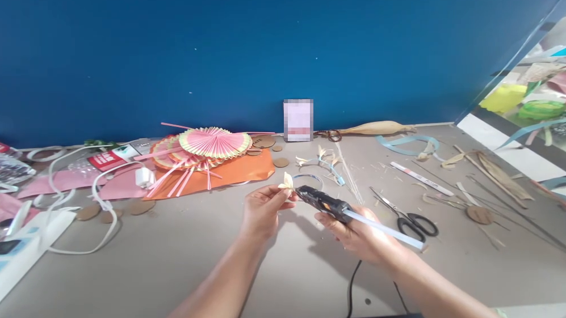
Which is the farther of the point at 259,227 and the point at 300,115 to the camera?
the point at 300,115

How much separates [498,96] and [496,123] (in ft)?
0.30

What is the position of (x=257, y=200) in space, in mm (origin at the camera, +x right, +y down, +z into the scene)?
(-39, 89, 305)

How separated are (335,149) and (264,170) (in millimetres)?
206

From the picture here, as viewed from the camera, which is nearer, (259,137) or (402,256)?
(402,256)

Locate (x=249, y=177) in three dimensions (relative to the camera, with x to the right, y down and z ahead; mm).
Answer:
(-78, 58, 442)

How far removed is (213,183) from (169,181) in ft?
0.38

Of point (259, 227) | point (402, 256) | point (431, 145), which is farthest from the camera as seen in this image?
point (431, 145)

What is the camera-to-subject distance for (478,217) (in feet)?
1.09

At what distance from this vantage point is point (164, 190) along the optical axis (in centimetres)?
44.2

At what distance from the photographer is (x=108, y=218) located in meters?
0.42

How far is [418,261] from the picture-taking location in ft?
0.74

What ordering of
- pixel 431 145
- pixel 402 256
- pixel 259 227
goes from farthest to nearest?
pixel 431 145 > pixel 259 227 > pixel 402 256

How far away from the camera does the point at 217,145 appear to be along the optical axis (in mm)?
465

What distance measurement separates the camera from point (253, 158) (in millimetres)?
492

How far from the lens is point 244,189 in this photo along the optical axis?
428mm

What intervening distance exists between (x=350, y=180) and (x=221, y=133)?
0.37 meters

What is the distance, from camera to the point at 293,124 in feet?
1.66

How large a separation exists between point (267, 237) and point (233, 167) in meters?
0.24

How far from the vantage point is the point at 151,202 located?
42.5 centimetres

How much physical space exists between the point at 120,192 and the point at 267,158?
0.35 metres

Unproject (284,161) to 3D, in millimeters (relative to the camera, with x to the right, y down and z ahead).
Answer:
(4, 6, 481)
